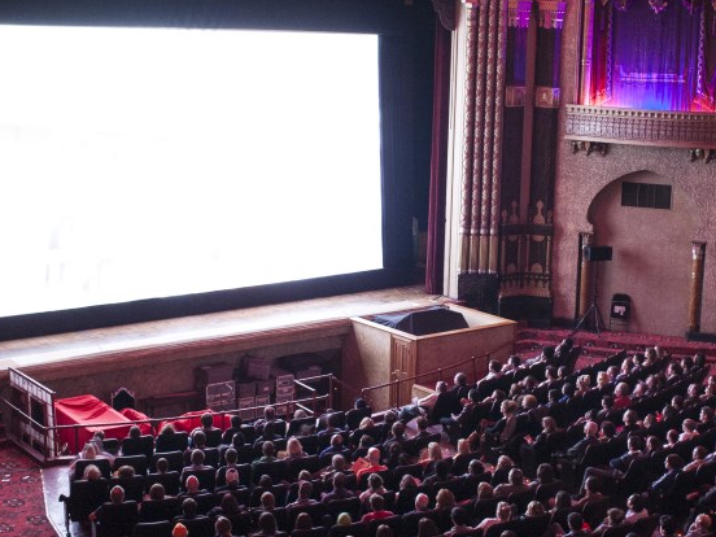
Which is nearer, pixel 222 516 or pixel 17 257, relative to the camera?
pixel 222 516

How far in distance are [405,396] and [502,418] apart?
5.01 metres

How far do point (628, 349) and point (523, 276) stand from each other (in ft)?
8.27

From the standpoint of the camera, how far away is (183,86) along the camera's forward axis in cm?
2067

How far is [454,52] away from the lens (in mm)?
22054

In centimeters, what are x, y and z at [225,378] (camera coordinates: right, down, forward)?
(-209, 174, 1949)

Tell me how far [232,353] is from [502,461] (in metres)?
7.62

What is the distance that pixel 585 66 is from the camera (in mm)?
21546

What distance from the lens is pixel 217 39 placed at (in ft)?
68.7

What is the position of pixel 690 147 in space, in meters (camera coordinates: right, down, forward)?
(5.75, -2.10, 20.63)

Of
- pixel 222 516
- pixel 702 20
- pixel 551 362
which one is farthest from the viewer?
pixel 702 20

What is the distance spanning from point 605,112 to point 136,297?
865 centimetres

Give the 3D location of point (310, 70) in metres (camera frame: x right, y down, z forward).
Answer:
(-0.84, -3.56, 22.05)

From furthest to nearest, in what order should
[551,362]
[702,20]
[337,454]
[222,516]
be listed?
[702,20] > [551,362] > [337,454] > [222,516]

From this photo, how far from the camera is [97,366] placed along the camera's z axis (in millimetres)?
18218

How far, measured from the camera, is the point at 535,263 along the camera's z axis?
22.2 m

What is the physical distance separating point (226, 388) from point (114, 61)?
555 cm

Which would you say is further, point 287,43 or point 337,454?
point 287,43

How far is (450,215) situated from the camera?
22439 mm

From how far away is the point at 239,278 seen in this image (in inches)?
853

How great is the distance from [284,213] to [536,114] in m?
4.91

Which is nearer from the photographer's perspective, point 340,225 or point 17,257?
point 17,257

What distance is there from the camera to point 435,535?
11.1 metres
